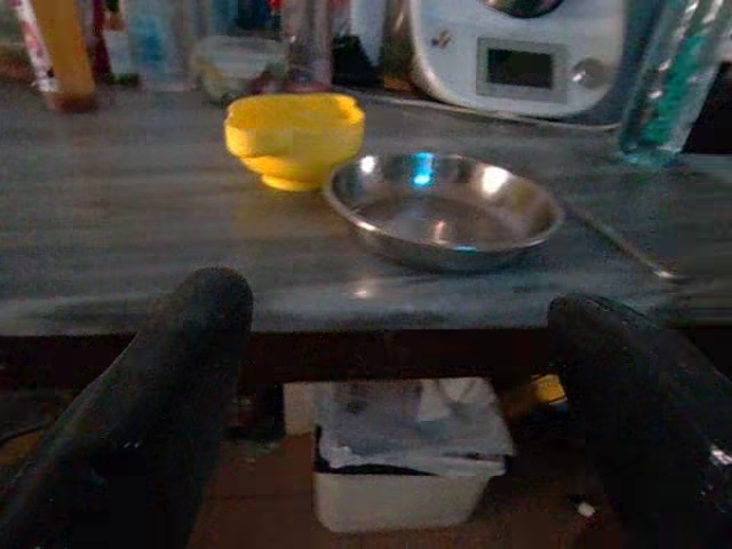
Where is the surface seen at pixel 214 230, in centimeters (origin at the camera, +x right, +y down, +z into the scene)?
(-10.7, -2.8, 32.0)

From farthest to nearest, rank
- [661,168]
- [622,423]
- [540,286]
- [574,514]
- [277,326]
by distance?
[574,514]
[661,168]
[540,286]
[277,326]
[622,423]

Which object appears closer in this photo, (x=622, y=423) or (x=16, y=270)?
(x=622, y=423)

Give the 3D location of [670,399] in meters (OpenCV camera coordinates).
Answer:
(0.043, 0.018, 0.065)

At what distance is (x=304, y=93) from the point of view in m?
0.682

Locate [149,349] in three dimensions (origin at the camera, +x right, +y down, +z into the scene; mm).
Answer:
(-33, 12, 69)

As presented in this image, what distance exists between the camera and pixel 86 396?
0.205 feet

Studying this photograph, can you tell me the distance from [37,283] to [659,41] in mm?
590

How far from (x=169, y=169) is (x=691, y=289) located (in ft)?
1.362

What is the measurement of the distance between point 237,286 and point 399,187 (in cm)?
29.7

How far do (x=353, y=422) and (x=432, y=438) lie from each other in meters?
0.129

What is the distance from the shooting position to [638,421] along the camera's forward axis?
70 mm

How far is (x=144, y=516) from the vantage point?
60 mm

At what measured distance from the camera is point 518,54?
627 millimetres

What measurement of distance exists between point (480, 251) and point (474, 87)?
0.432 meters

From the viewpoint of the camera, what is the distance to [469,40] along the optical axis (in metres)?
0.623

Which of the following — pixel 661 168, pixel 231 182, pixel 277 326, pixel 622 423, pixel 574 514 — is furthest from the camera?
pixel 574 514

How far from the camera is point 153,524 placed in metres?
0.062

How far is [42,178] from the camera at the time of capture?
368 millimetres

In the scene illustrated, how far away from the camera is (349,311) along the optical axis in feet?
0.848

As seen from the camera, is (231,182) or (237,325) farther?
(231,182)

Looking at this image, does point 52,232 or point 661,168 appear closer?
point 52,232

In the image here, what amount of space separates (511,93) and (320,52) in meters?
0.281
